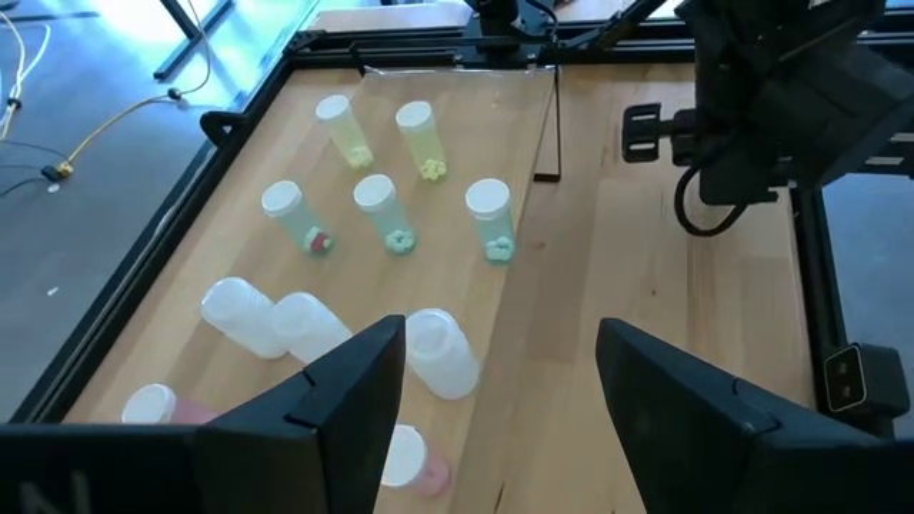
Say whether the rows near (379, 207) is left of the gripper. yes
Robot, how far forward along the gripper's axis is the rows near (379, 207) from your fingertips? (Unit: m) 0.192 meters
